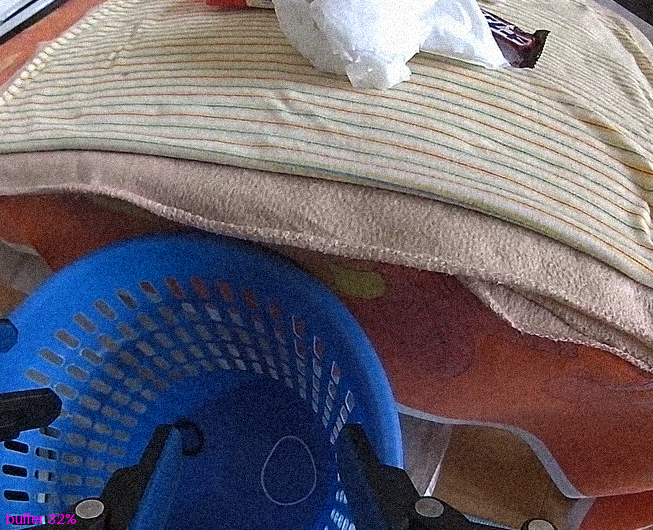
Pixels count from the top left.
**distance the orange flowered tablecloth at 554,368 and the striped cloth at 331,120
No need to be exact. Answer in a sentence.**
In the real scene, the orange flowered tablecloth at 554,368 and the striped cloth at 331,120 are separated by 148 mm, point to point.

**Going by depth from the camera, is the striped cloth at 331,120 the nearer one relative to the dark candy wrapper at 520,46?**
Yes

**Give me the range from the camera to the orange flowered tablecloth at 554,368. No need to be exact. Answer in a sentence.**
From the viewpoint of this photo, the orange flowered tablecloth at 554,368 is 153 mm away.

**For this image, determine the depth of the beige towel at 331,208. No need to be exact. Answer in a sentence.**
From the lens, the beige towel at 331,208 is about 147 mm away.

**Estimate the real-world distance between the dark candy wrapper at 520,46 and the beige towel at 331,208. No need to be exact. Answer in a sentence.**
The real-world distance between the dark candy wrapper at 520,46 and the beige towel at 331,208 is approximately 181 mm.

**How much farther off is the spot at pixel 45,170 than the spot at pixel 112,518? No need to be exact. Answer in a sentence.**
From the camera, the spot at pixel 45,170 is more distant than the spot at pixel 112,518 by 113 mm.

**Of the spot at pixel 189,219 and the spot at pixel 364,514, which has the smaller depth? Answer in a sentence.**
Comparing the spot at pixel 189,219 and the spot at pixel 364,514, the smaller distance from the camera belongs to the spot at pixel 364,514.

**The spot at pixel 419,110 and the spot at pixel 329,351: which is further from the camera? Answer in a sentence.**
As for the spot at pixel 419,110 and the spot at pixel 329,351, the farther away is the spot at pixel 329,351.

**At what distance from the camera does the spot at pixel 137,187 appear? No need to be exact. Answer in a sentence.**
The distance from the camera to the spot at pixel 137,187 is 159 mm.

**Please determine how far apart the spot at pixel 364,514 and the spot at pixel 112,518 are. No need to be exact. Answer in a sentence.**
In the real scene, the spot at pixel 364,514 and the spot at pixel 112,518 are separated by 59 mm, point to point.

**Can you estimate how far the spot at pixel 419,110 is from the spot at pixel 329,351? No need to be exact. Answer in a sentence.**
The distance of the spot at pixel 329,351 from the spot at pixel 419,110 is about 129 mm.

